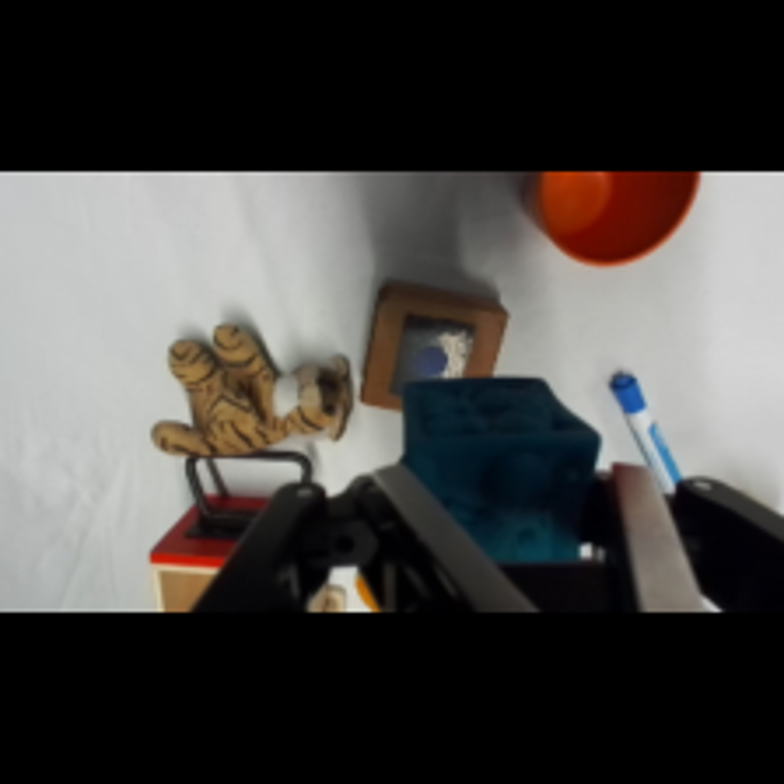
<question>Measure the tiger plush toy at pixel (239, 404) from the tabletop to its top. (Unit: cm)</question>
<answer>Its top is 7.3 cm up.</answer>
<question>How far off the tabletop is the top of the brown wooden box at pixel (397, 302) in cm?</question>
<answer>It reaches 3.8 cm.</answer>
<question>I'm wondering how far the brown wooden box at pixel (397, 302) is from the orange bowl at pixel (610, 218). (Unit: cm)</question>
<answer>Straight line: 14.6 cm.</answer>
